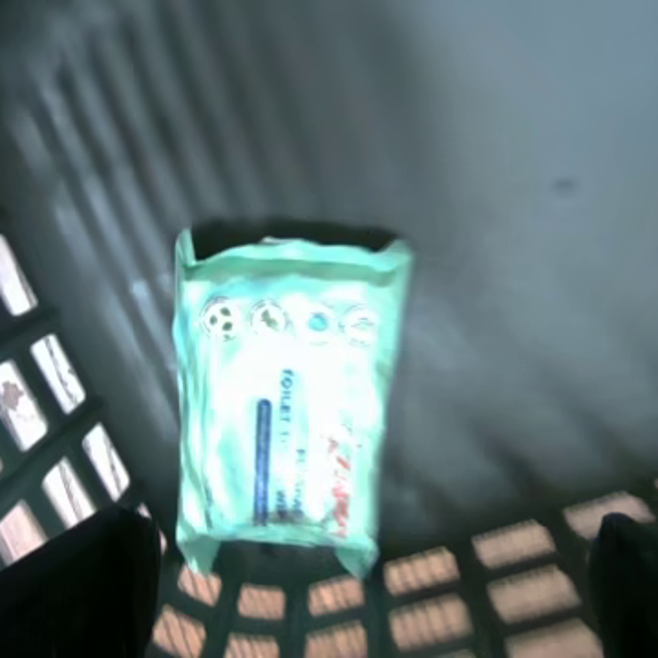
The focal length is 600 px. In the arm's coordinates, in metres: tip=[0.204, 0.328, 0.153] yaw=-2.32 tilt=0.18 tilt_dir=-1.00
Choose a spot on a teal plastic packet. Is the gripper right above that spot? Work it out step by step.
Teal plastic packet: at (287, 302)
Where the gripper would land: (352, 336)
Error right in the picture ≈ -0.022 m
Error up in the picture ≈ 0.012 m
Picture right, in the arm's axes = (cos(yaw), sin(yaw)) = (cos(-2.32), sin(-2.32)) = (-0.681, -0.732)
Picture up, in the arm's axes = (-sin(yaw), cos(yaw)) = (0.732, -0.681)
Move = error right × picture right + error up × picture up = -0.022 × (-0.681, -0.732) + 0.012 × (0.732, -0.681) = (0.024, 0.008) m
New position = tip + move = (0.204, 0.328) + (0.024, 0.008) = (0.228, 0.336) m
Length of the move = √(0.024² + 0.008²) = 0.025 m
Lined up (within 0.02 m)? 0.025 ≥ 0.02, so no
